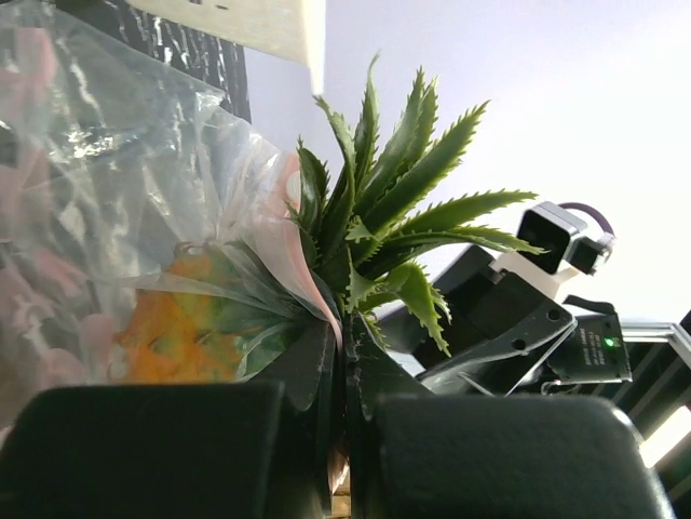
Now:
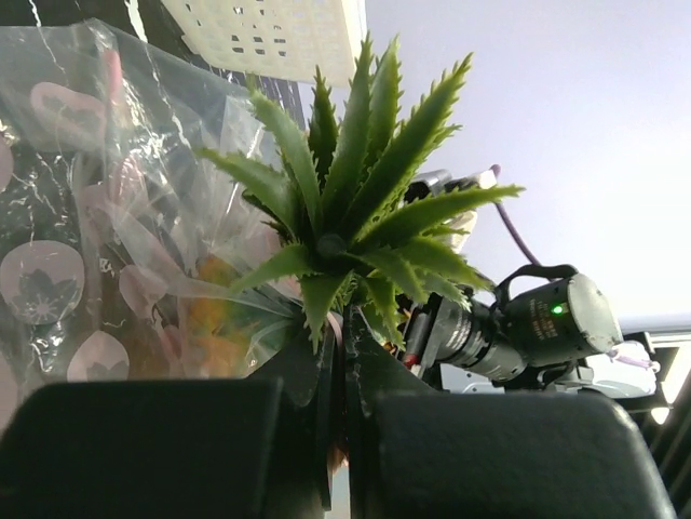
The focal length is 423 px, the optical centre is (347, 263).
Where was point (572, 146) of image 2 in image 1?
[514, 145]
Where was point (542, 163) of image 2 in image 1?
[484, 158]
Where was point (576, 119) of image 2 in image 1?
[521, 119]
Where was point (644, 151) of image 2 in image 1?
[576, 160]
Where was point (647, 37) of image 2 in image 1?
[596, 49]
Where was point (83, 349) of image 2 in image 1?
out of view
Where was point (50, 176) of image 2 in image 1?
out of view
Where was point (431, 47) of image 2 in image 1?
[390, 19]
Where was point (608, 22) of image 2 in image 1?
[564, 26]
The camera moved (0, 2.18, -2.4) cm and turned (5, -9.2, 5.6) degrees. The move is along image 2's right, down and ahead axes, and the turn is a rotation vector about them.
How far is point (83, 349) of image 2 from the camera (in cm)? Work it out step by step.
Same point in image 1: out of view, so can't triangulate
Depth ≈ 15.0 cm
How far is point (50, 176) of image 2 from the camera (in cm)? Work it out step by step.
Same point in image 1: out of view, so can't triangulate
Depth ≈ 14.2 cm
